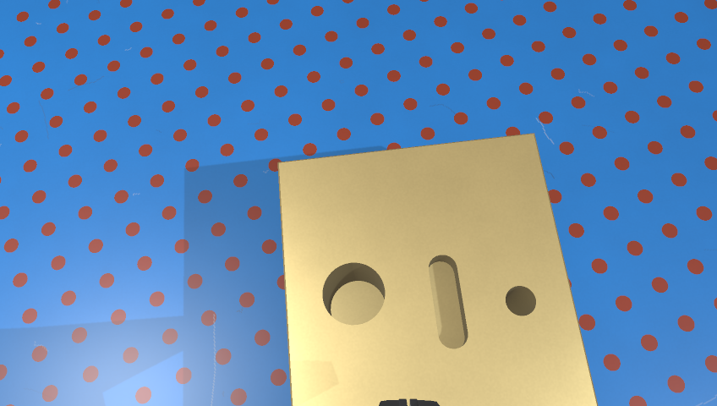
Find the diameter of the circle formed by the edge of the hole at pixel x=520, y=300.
About 0.9 cm.
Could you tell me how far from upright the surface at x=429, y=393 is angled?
About 90 deg.
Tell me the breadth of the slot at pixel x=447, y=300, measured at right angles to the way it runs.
About 0.9 cm.
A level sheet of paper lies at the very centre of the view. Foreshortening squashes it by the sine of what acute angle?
About 70 deg.
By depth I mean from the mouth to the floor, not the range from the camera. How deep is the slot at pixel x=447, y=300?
About 0.8 cm.
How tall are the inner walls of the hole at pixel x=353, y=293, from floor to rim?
About 2.6 cm.
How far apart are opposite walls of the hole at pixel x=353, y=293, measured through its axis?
About 1.9 cm.
